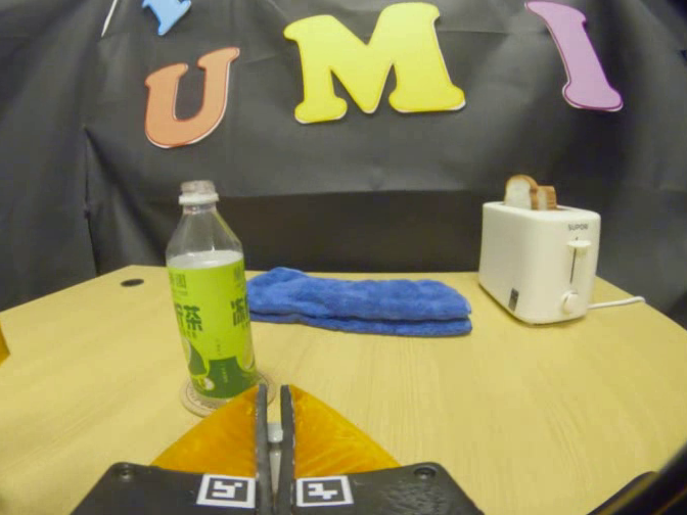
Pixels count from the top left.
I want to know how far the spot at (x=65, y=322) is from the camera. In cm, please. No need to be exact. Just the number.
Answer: 38
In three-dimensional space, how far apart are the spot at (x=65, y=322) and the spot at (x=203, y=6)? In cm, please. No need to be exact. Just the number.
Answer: 106
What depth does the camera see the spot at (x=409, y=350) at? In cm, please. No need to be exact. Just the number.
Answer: 35
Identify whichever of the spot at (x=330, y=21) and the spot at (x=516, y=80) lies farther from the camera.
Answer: spot at (x=330, y=21)
